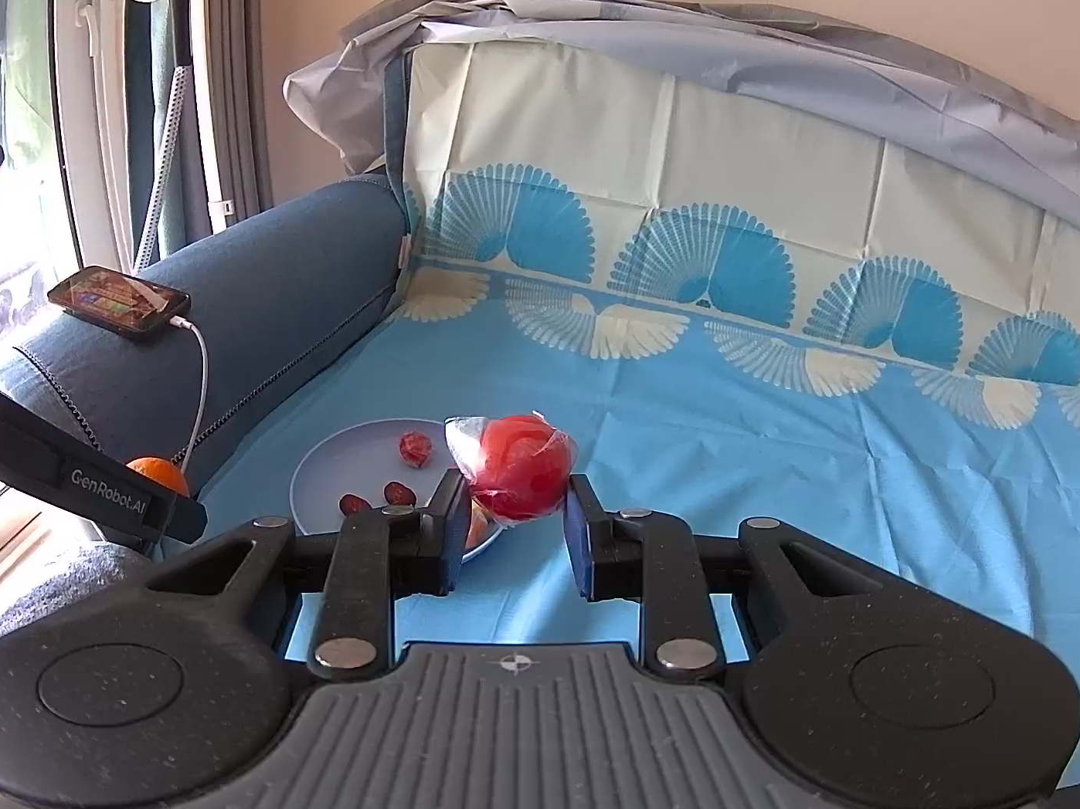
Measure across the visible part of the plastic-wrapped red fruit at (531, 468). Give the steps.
Real size ≈ 2.7 cm
Edges: (462, 472), (572, 466)
Apparent size = sqrt((572 - 462)^2 + (472 - 466)^2) = 110 px
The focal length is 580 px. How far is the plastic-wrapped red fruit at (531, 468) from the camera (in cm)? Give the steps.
Distance = focal length * real size / apparent size = 580 * 2.7 / 110 = 14.2 cm
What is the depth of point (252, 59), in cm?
103.3
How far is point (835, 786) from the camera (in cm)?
3.4
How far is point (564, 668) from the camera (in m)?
0.056
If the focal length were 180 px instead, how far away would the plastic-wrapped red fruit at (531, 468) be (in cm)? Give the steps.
Distance = focal length * real size / apparent size = 180 * 2.7 / 110 = 4.4 cm
